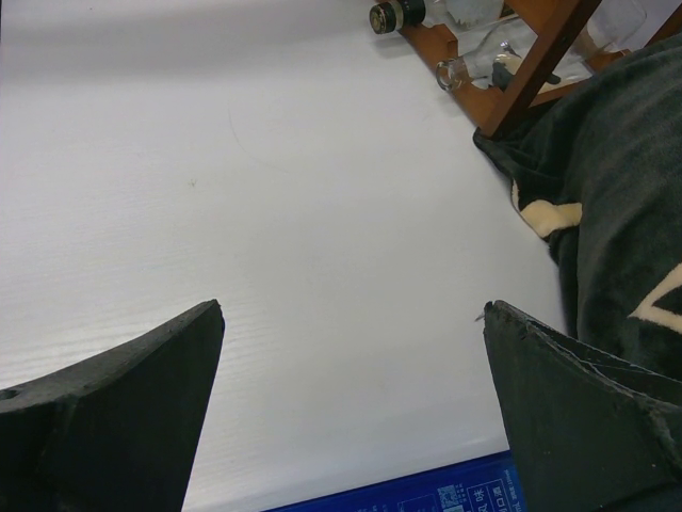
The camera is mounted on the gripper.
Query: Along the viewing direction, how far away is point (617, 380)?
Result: roughly 8.1 cm
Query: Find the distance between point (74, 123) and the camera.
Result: roughly 39.9 cm
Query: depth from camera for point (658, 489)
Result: roughly 6.3 cm
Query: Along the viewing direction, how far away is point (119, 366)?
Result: roughly 9.1 cm
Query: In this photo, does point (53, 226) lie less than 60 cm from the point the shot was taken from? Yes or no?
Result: yes
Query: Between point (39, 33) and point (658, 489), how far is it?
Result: roughly 55.5 cm
